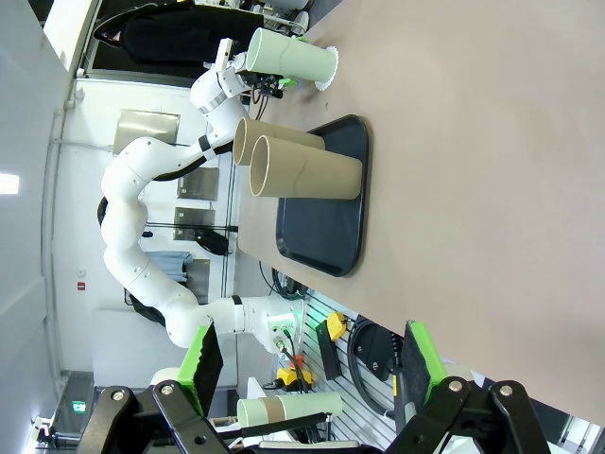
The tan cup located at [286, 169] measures 7.1 cm across.
